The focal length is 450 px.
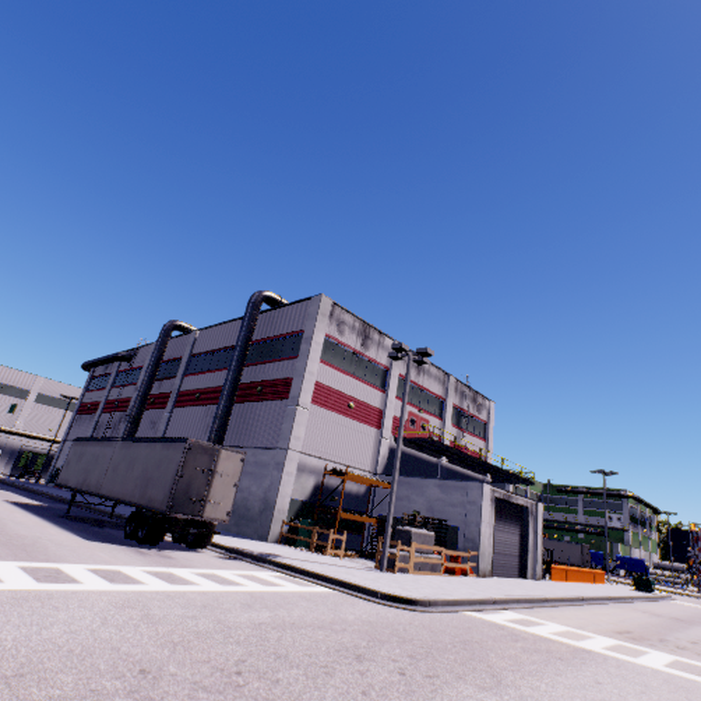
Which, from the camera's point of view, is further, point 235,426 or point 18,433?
point 18,433

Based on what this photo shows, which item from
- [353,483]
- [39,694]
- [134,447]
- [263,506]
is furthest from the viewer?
[353,483]

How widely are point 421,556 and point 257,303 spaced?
19.5 meters

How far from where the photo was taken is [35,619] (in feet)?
23.3

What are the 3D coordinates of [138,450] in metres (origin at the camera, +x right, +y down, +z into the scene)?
(-9.47, 4.53, 20.76)

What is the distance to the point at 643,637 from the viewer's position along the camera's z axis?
48.4ft

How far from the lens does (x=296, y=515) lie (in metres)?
26.1

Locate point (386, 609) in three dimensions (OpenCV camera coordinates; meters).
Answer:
(1.01, 7.08, 12.37)

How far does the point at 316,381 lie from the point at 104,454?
39.1ft

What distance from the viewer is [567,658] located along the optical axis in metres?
10.0

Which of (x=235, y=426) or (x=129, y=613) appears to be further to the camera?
(x=235, y=426)

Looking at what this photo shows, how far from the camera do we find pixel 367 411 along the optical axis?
3141cm

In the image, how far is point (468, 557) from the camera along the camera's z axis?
23.5m

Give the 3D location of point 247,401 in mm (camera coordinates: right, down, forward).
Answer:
(-6860, 3508, 30729)

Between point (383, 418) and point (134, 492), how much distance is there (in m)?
17.3

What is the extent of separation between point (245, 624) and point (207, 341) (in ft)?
105

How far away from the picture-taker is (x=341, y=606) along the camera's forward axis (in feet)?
38.6

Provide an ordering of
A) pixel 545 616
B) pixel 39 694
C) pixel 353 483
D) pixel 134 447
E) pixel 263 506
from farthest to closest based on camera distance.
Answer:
pixel 353 483 > pixel 263 506 > pixel 134 447 > pixel 545 616 > pixel 39 694

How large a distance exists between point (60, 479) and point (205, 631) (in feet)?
79.9

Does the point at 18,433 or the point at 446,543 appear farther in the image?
the point at 18,433

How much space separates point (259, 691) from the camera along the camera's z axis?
5.69m

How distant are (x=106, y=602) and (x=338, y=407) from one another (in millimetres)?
21098

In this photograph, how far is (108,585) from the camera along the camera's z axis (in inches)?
394
